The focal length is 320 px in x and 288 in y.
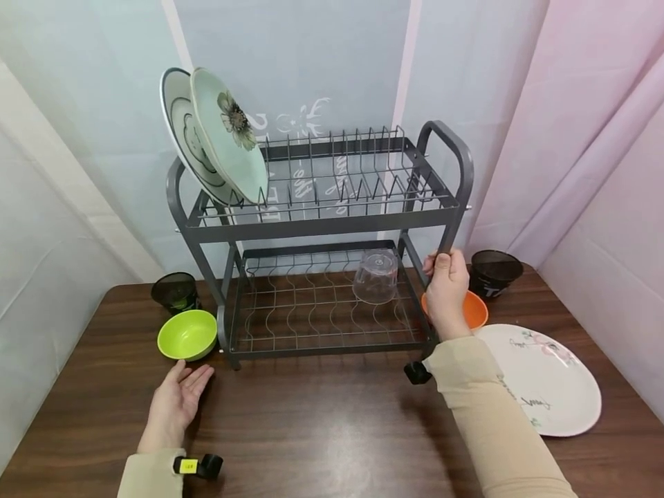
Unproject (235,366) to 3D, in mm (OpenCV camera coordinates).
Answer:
(-179, 244, 577)

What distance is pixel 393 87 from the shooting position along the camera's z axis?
0.497 meters

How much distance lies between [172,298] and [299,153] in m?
0.427

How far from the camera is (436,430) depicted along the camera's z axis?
51.5 cm

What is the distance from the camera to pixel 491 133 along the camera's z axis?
0.570m

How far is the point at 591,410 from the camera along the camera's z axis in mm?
516

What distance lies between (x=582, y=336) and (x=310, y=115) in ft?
2.141

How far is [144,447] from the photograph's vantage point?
1.259ft

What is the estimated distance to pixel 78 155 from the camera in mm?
499

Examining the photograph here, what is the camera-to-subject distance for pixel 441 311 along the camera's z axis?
459 millimetres

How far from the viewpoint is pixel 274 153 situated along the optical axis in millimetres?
551

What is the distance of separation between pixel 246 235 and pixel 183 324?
319 mm

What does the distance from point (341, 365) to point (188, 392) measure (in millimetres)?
267

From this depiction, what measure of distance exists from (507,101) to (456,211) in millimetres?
270

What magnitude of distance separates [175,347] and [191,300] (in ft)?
0.336

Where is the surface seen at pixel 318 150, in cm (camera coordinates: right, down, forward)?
(-2.5, -19.3, 56.3)

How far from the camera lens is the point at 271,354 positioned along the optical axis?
58.9 cm

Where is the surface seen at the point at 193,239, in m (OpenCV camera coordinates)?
(-0.181, -0.014, 0.397)
